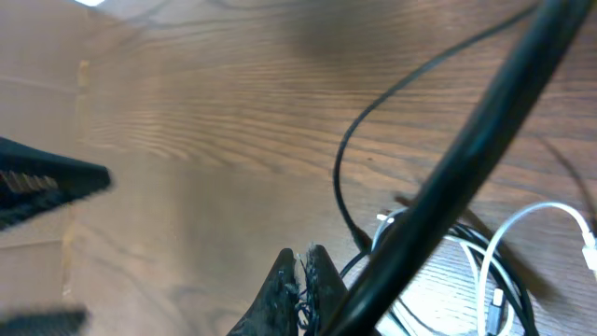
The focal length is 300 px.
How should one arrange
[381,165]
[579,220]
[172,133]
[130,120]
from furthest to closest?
[130,120], [172,133], [381,165], [579,220]

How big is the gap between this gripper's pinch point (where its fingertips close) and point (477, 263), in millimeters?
200

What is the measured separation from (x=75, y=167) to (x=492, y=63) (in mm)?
291

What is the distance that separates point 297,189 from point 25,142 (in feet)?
2.445

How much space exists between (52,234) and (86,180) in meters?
0.806

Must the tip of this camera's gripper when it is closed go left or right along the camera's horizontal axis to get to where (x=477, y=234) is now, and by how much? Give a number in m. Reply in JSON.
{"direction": "right", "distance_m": 0.140}

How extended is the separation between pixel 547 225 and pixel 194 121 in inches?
17.14

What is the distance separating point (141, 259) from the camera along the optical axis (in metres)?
0.552

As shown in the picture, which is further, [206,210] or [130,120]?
[130,120]

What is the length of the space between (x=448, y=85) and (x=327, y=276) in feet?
0.770

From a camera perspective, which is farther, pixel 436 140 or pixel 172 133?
pixel 172 133

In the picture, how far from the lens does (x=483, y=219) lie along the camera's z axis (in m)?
0.231

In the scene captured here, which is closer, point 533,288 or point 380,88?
point 533,288

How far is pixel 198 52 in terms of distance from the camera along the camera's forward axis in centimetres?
47.2

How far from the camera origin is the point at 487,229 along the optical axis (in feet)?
0.751

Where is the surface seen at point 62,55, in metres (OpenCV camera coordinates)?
(-0.583, -0.277, 0.747)

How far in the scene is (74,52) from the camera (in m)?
0.767

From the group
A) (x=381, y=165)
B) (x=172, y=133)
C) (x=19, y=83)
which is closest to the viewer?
(x=381, y=165)

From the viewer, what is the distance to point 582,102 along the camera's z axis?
200 mm

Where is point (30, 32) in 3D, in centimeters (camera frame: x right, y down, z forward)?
(-61.8, -31.3, 69.9)

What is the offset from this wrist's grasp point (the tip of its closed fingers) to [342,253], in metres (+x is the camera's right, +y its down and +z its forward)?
(0.047, 0.052, 0.208)

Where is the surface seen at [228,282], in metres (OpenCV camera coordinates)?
(-0.091, 0.155, 0.405)

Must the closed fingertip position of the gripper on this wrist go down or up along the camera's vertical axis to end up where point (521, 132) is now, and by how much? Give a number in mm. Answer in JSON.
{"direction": "up", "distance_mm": 60}

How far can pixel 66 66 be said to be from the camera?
758 mm

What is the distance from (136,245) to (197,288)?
0.196 meters

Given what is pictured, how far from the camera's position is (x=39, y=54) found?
71.6 cm

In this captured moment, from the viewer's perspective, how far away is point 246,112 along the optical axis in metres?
0.398
